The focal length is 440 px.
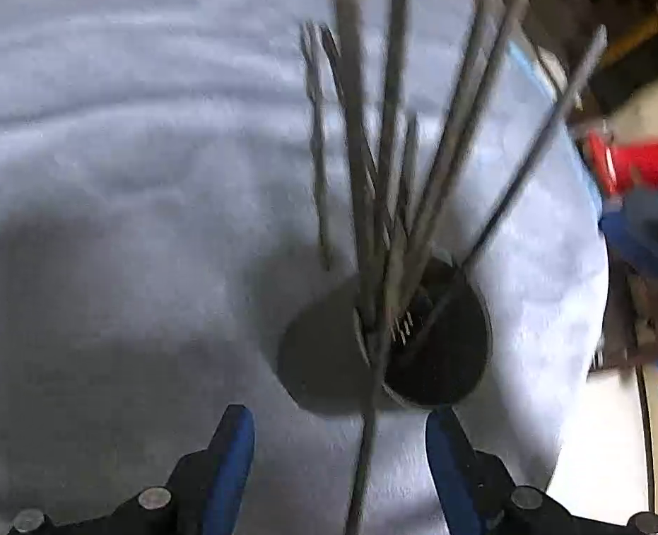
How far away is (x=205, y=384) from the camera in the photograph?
0.23m

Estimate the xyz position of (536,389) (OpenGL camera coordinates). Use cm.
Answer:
(18.5, -10.5, -34.3)

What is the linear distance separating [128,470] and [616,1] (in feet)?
12.12

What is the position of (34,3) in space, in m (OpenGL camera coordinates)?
(-0.250, 0.233, -0.255)

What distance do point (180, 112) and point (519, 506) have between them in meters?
0.30

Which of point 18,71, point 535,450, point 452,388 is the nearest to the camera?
point 452,388

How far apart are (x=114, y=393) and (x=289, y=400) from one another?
0.10 m

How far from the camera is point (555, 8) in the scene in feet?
7.49

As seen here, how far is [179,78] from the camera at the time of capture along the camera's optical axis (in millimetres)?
292

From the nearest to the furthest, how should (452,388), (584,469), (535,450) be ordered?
1. (452,388)
2. (535,450)
3. (584,469)

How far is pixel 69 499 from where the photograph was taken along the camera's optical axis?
0.17 metres

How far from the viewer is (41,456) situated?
0.556 ft

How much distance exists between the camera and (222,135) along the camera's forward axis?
29.1 cm

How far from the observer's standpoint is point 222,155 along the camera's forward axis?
285 millimetres

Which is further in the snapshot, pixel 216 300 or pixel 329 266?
pixel 329 266

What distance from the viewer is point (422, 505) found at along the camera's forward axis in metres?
0.25

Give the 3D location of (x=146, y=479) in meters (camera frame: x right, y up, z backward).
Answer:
(-0.096, -0.108, -0.191)

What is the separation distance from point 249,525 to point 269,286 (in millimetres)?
143

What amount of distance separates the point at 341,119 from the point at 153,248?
19.0cm

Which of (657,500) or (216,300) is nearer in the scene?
(216,300)

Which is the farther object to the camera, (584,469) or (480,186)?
(584,469)

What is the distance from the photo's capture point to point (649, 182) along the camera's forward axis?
1.34m

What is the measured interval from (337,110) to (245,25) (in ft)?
0.40
